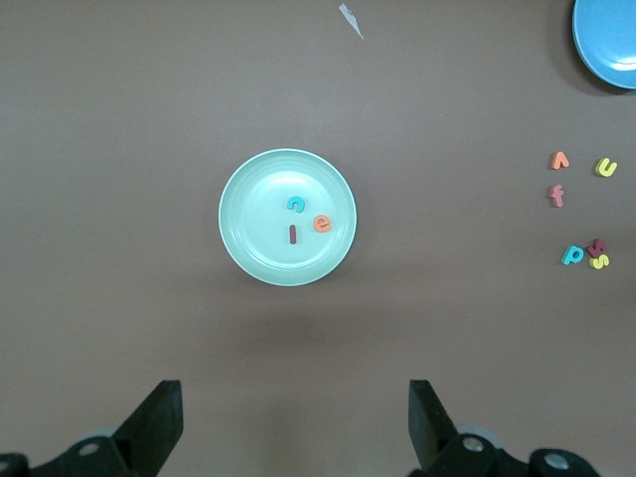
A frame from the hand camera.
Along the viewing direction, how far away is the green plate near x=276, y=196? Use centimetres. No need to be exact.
About 56 centimetres
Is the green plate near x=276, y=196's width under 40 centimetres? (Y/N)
Y
